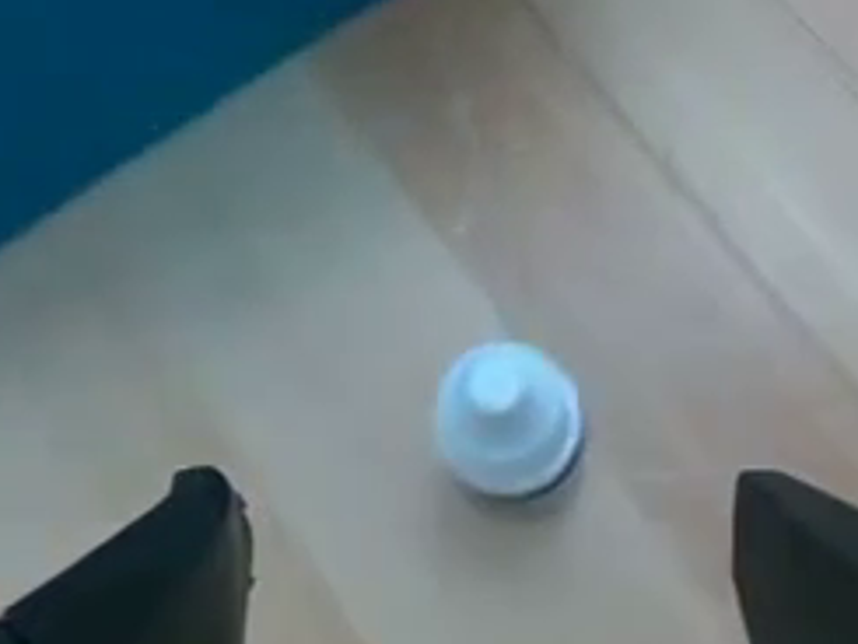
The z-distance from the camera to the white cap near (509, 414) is 5 in.
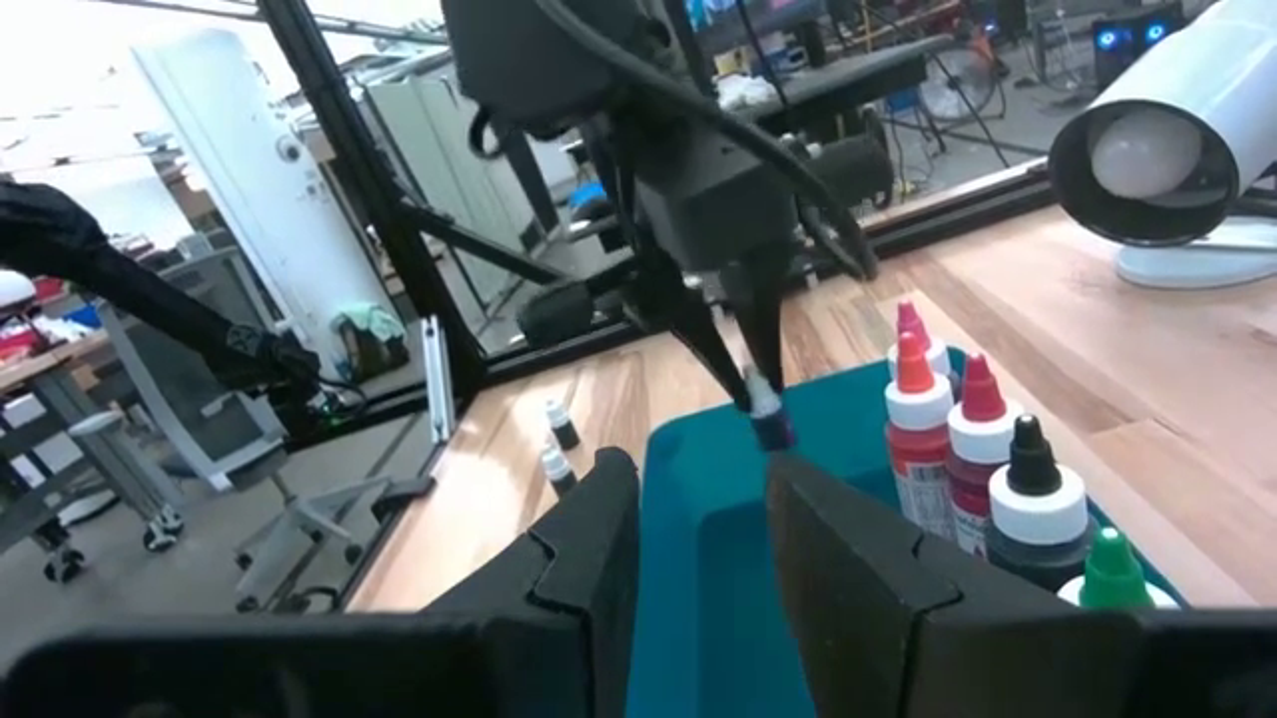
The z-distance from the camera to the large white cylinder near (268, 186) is 150 in.
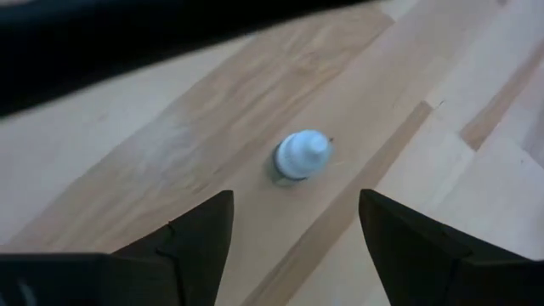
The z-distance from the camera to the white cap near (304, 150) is 4 in.
